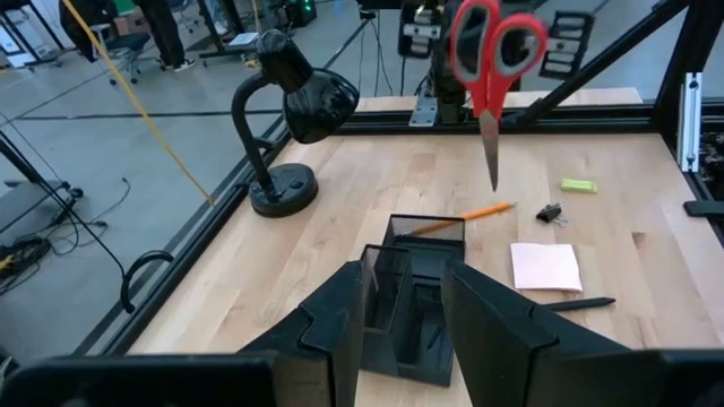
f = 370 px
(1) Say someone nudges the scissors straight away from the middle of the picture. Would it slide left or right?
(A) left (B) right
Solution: B
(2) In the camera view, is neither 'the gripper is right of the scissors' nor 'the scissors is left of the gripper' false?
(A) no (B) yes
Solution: A
